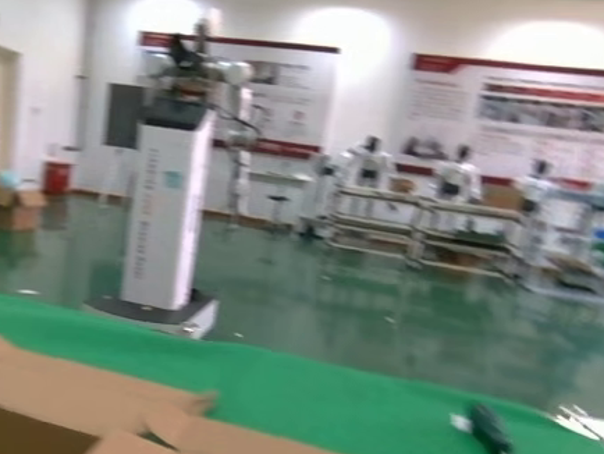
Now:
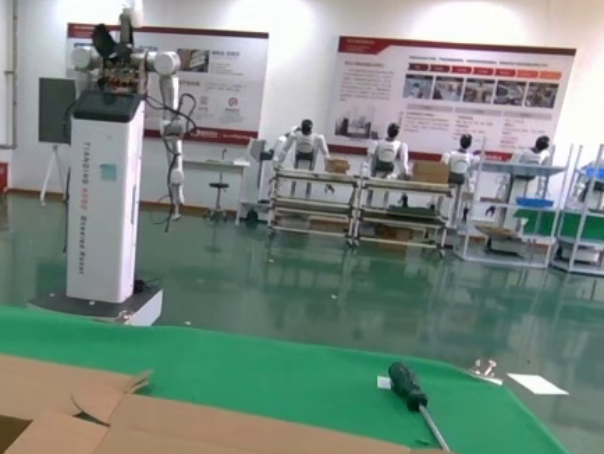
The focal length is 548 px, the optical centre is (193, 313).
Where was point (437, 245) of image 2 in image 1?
[504, 274]
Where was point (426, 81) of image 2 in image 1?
[503, 103]
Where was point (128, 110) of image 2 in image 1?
[196, 119]
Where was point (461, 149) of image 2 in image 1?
[535, 175]
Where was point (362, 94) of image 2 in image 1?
[433, 113]
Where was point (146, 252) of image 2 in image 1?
[201, 261]
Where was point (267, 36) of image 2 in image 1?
[339, 52]
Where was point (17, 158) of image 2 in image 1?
[82, 160]
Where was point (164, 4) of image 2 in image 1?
[237, 16]
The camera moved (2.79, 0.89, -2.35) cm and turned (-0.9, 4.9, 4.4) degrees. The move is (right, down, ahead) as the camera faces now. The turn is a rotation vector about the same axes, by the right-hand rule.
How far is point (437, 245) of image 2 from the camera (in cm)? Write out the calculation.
In image 1: (504, 274)
Lens distortion: small
Without the rotation = (504, 274) rotated by (0.9, -4.9, -4.4) degrees = (441, 246)
Parallax in x = 441 - 437 = 4 px, too small to triangulate
Depth by eye ~ 590.8 cm
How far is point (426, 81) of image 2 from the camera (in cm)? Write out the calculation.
In image 1: (503, 103)
Lens distortion: small
Without the rotation = (503, 103) rotated by (0.9, -4.9, -4.4) degrees = (429, 81)
Parallax in x = 429 - 426 = 3 px, too small to triangulate
Depth by eye ~ 594.8 cm
